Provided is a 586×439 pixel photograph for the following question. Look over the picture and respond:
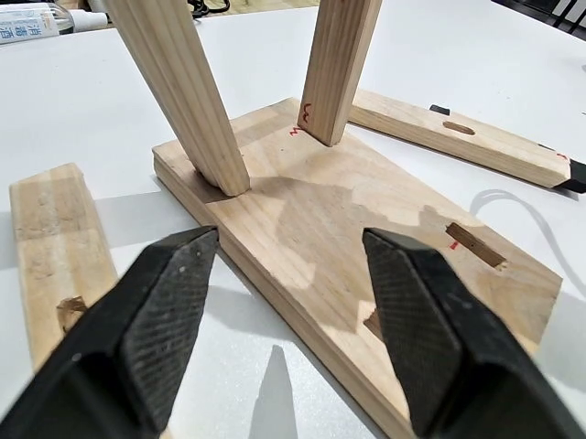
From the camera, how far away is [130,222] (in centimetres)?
17.5

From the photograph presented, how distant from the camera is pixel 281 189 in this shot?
0.182 meters

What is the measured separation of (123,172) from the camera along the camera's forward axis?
0.649 ft

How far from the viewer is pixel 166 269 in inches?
2.57

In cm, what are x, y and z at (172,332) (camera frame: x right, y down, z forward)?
(-2.9, 2.5, 6.7)

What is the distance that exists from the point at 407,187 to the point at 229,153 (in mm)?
130

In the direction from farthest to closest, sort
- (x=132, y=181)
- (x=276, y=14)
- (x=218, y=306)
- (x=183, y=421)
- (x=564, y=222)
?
1. (x=276, y=14)
2. (x=564, y=222)
3. (x=132, y=181)
4. (x=218, y=306)
5. (x=183, y=421)

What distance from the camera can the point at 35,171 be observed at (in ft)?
0.614

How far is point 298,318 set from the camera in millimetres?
143

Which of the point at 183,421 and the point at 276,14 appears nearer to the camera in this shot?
the point at 183,421

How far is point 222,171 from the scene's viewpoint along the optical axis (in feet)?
0.515

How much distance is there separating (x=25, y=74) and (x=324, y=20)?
0.932 ft

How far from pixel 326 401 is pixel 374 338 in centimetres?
3.8

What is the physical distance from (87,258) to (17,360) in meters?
0.053

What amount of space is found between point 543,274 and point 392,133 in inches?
6.74

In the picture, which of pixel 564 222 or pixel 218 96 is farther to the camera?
pixel 564 222

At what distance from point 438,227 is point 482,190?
0.105 m

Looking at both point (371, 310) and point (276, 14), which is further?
point (276, 14)

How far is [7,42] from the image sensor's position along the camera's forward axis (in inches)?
10.78

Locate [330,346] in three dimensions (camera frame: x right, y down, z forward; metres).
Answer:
(0.018, 0.056, 0.131)

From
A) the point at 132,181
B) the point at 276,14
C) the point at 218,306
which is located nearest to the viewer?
the point at 218,306

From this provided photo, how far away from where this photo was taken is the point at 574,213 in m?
0.248

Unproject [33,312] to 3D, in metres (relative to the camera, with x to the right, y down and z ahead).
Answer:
(-0.114, 0.038, 0.121)
